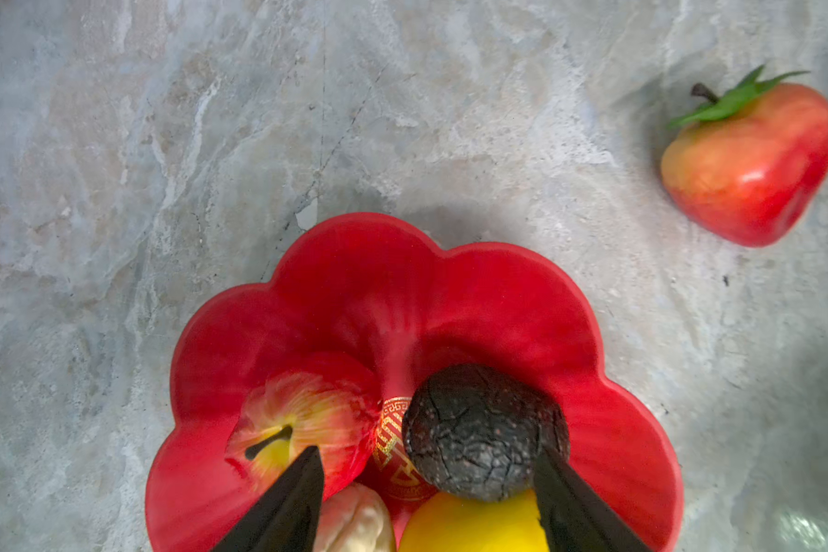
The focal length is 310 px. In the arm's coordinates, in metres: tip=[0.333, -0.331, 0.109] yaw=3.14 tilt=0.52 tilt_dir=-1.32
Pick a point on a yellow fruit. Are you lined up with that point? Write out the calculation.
Yellow fruit: pixel (453, 524)
Where the gripper would land: (440, 403)
Offset right in the picture ~ 0.006 m
Offset up in the picture ~ -0.051 m
Picture right, in the arm's axes = (cos(yaw), sin(yaw)) = (cos(3.14), sin(3.14)) = (-1.000, 0.002)
Picture up, in the arm's axes = (-sin(yaw), cos(yaw)) = (-0.002, -1.000)
Move = offset right * picture right + offset up * picture up = 0.006 * (-1.000, 0.002) + (-0.051) * (-0.002, -1.000) = (-0.006, 0.051) m
Target = tip + move = (0.333, -0.331) + (-0.006, 0.051) = (0.327, -0.280) m
Distance to move = sqrt((-0.006)**2 + 0.051**2) = 0.051 m
Lined up (within 0.02 m)? 0.051 >= 0.02, so no
